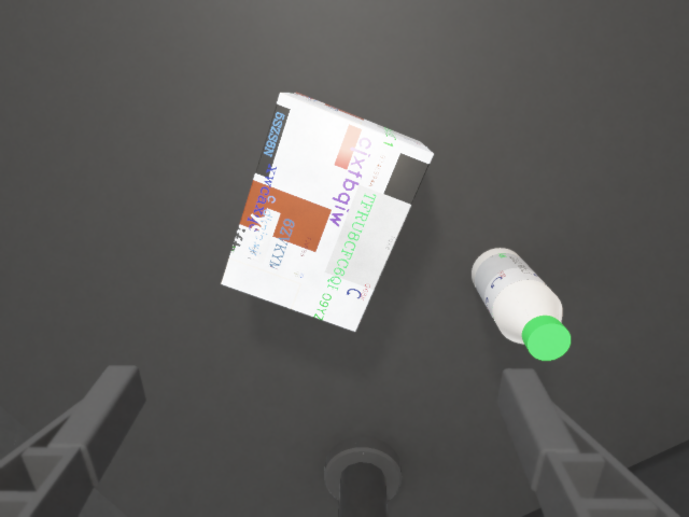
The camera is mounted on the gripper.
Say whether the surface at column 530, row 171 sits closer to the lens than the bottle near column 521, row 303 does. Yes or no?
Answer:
No
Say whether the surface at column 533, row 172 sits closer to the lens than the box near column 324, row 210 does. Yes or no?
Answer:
No
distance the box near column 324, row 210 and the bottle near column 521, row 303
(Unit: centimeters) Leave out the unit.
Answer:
16.6
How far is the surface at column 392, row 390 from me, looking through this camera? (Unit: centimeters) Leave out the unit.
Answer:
50.3
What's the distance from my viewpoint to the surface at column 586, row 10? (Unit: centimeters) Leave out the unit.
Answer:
37.0
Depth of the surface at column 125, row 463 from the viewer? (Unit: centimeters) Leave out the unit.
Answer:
55.5
